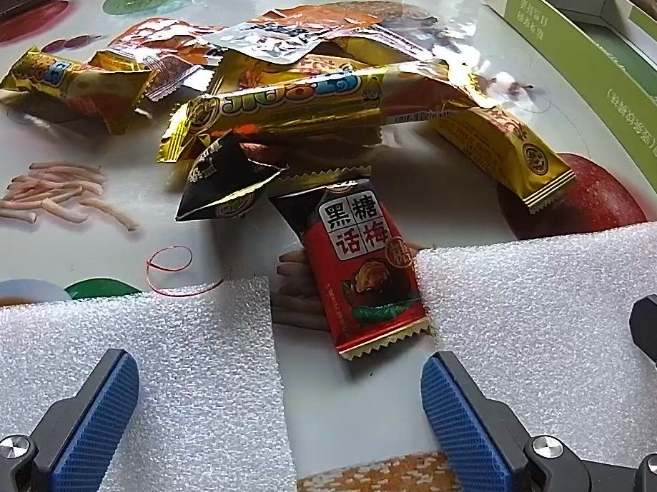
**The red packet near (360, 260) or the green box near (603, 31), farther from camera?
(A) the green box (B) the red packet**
(A)

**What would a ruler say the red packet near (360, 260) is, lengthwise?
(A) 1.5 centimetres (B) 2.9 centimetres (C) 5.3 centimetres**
(C)

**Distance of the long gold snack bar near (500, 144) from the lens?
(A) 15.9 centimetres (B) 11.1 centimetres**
(A)

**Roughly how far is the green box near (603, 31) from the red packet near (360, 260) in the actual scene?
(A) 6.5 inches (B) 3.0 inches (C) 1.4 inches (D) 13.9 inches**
(D)

